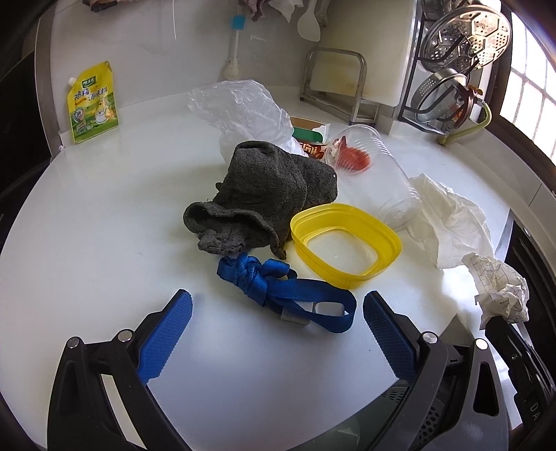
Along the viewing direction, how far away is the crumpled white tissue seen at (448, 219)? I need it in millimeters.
130 millimeters

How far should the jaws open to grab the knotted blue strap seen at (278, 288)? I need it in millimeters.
27 millimeters

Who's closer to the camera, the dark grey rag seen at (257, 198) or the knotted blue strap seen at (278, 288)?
The knotted blue strap

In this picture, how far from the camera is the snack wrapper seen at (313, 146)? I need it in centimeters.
22.6 centimeters

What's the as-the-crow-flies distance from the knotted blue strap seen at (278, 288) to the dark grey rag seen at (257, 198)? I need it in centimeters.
7.2 centimeters

